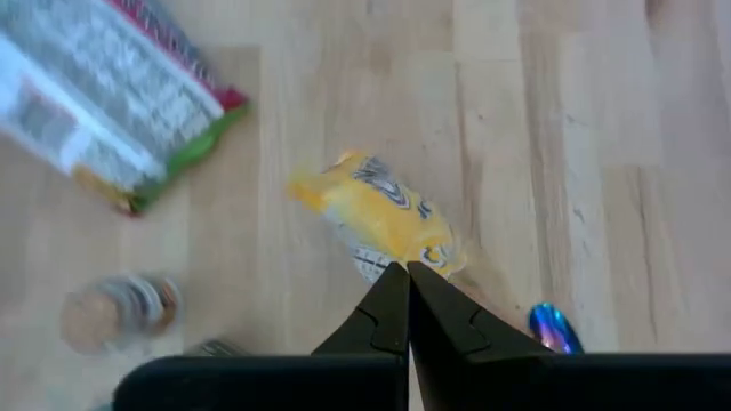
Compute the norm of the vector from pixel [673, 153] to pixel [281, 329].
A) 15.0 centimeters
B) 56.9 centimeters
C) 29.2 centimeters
C
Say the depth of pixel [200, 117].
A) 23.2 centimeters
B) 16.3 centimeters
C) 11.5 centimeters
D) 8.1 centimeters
A
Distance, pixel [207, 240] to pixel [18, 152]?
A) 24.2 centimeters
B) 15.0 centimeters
B
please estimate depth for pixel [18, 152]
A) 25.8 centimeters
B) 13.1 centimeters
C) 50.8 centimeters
A
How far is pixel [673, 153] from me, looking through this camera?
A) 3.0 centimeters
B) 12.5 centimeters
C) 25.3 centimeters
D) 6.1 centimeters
C
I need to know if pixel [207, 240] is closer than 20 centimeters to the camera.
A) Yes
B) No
B
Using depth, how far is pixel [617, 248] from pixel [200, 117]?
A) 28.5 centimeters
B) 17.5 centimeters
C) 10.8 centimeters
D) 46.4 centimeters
A
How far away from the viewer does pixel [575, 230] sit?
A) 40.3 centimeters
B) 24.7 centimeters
B
